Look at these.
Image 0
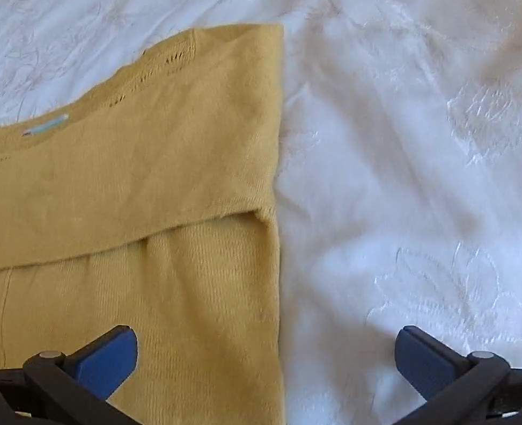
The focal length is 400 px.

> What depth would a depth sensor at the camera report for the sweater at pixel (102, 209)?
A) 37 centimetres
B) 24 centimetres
B
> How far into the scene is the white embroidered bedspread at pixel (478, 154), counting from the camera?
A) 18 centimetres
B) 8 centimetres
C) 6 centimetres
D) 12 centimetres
A
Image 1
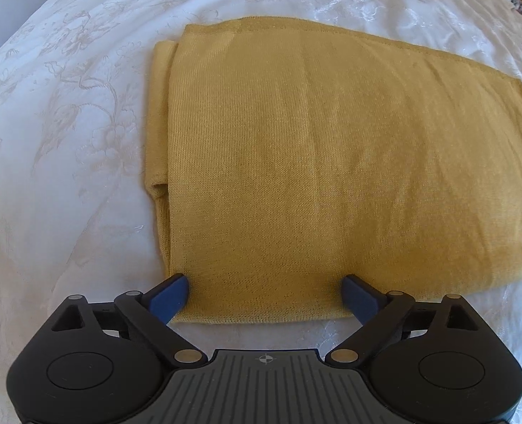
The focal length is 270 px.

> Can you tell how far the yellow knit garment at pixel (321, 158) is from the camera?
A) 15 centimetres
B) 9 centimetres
A
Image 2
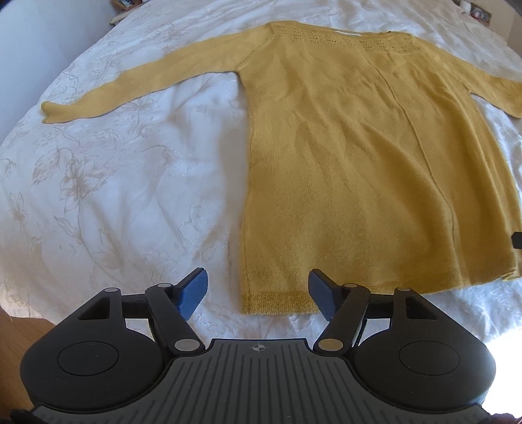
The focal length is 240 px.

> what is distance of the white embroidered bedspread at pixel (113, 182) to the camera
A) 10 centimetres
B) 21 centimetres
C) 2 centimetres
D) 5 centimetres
B
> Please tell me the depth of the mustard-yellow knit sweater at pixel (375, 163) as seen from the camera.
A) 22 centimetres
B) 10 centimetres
A
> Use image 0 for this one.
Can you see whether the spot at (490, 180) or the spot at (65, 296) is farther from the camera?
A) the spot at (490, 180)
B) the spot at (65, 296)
B
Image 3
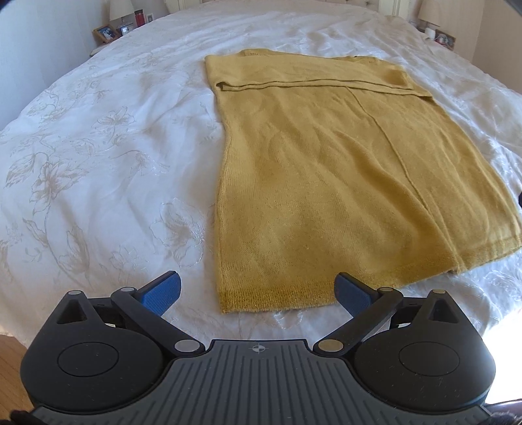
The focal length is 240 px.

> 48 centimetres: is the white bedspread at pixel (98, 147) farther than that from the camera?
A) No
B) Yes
A
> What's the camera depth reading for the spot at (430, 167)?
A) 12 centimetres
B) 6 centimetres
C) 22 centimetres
C
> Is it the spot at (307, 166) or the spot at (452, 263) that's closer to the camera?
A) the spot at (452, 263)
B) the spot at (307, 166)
A
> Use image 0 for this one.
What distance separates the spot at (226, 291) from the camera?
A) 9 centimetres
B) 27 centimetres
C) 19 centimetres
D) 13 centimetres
C
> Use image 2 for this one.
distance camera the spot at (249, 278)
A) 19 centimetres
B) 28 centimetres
A
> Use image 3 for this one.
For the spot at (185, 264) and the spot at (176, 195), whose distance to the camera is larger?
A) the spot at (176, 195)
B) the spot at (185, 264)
A
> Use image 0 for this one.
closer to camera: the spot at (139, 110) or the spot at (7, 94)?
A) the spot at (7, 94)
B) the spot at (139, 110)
B
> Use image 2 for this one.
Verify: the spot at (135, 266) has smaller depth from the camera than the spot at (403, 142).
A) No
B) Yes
B
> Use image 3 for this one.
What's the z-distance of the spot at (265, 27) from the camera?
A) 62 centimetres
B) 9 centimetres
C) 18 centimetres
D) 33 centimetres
A
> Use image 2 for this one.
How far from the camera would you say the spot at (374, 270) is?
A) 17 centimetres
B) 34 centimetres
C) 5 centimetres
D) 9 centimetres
A
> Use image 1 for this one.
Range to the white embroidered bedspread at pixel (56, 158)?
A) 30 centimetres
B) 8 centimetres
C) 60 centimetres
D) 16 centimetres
D
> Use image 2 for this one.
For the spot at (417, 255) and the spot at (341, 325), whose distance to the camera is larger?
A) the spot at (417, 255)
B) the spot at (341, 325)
A
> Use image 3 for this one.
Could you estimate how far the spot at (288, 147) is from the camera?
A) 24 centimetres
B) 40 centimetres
A
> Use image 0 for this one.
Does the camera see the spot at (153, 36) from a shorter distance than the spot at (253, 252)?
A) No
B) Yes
A
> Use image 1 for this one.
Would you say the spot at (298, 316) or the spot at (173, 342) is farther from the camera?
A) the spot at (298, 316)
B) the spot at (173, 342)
A
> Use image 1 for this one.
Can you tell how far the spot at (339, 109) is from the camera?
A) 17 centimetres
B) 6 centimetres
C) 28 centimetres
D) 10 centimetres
A
